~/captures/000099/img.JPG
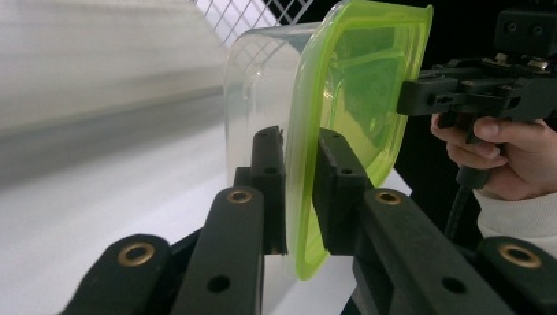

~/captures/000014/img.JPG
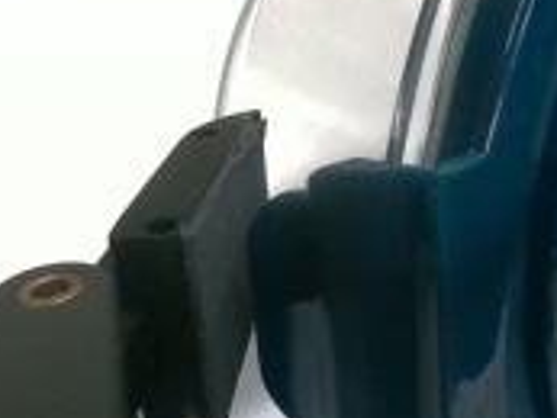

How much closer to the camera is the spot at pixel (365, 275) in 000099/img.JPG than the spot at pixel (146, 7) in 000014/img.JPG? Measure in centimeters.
40.6 centimetres

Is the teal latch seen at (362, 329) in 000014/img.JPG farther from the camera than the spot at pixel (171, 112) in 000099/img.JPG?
no

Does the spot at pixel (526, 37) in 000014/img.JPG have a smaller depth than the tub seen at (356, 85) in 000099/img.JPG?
yes

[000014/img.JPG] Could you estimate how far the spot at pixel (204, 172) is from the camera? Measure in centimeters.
roughly 9.3 centimetres

